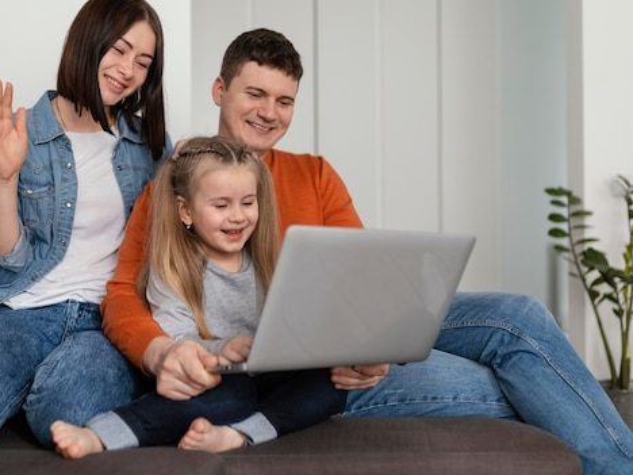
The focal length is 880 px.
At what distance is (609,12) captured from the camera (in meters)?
3.45

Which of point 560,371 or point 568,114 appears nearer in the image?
point 560,371

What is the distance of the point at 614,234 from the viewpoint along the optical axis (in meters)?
3.43

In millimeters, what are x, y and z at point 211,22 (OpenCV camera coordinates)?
(-486, -997, 4077)

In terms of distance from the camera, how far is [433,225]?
4.51 meters

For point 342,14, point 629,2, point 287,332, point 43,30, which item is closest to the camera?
point 287,332

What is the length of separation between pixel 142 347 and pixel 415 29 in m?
3.16

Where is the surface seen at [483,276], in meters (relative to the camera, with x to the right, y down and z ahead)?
(0.85, 0.20, 4.56)

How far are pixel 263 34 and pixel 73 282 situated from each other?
747mm

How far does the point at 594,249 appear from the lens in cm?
322

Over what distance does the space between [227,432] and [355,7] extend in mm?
3173

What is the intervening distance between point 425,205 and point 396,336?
2960 mm

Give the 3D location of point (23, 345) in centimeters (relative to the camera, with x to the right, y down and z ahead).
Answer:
(-61, 22, 181)

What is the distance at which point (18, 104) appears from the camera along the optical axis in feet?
8.89

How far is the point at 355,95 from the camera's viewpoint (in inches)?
171

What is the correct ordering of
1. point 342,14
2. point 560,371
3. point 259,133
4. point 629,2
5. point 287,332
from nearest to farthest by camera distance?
point 287,332 → point 560,371 → point 259,133 → point 629,2 → point 342,14

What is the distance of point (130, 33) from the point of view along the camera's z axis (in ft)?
6.65

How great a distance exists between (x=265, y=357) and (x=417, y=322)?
31cm

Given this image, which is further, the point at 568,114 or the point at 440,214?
the point at 440,214

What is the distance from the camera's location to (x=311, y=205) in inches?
86.2

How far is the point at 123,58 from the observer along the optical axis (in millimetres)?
2026

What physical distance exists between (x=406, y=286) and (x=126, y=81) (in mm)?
918

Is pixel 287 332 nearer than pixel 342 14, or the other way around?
pixel 287 332
